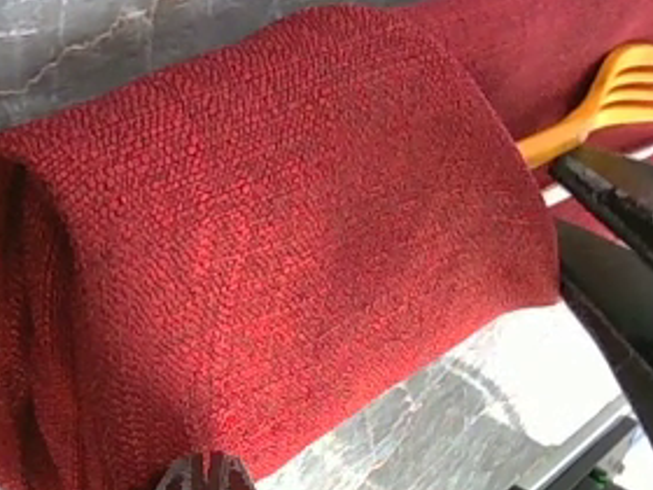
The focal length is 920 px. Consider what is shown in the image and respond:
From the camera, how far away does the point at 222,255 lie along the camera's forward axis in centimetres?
13.1

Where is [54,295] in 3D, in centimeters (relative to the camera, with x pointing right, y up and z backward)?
(-3.7, -0.7, -12.0)

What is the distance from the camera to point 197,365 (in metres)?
0.14

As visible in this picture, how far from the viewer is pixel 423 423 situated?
1.016 ft

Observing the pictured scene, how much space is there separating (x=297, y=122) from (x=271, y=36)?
0.01 m

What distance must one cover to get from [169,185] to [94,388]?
1.20 inches

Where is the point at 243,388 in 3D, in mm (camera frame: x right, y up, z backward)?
(-14, -23, -147)

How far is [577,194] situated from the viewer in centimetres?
21.2

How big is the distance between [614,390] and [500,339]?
256 mm

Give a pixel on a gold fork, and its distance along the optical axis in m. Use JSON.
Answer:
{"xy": [635, 87], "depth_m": 0.236}

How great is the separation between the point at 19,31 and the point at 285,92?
38 mm

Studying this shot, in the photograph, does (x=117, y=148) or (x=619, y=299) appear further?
(x=619, y=299)

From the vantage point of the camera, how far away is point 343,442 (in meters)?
0.26

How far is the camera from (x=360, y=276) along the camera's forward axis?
16.3 cm

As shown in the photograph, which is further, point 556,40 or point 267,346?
point 556,40

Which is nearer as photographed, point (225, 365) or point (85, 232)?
point (85, 232)

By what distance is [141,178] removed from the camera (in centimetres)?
11.6

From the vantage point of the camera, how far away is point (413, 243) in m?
0.17
